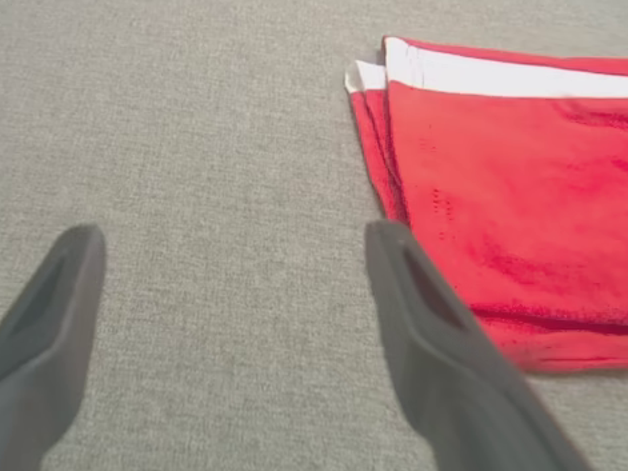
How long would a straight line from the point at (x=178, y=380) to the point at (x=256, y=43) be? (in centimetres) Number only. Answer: 17.9
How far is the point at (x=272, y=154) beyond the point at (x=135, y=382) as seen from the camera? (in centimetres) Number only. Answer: 6.7
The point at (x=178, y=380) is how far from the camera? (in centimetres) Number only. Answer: 19.4
